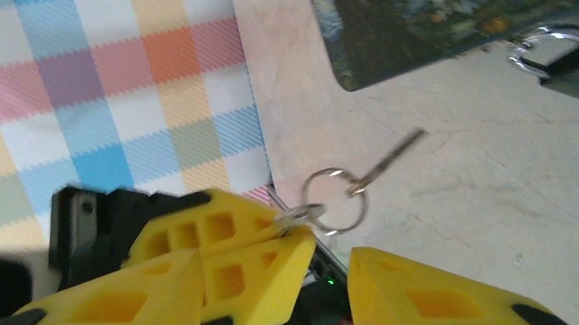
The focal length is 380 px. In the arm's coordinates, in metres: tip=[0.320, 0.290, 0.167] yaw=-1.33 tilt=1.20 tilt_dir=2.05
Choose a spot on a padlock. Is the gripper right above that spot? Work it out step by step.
Padlock: at (558, 75)
Going straight down, the gripper lands: right of the image
Error right in the image ≈ -0.025 m
Error up in the image ≈ 0.010 m
Image right, in the arm's axes = (cos(yaw), sin(yaw)) = (cos(-1.33), sin(-1.33)) = (0.238, -0.971)
Image up, in the arm's axes = (-sin(yaw), cos(yaw)) = (0.971, 0.238)
Move = error right × image right + error up × image up = -0.025 × (0.238, -0.971) + 0.010 × (0.971, 0.238) = (0.004, 0.027) m
Goal = tip + move = (0.320, 0.290) + (0.004, 0.027) = (0.324, 0.317) m
Distance to move = √(0.004² + 0.027²) = 0.027 m
Lined up (within 0.02 m)? 0.027 ≥ 0.02, so no
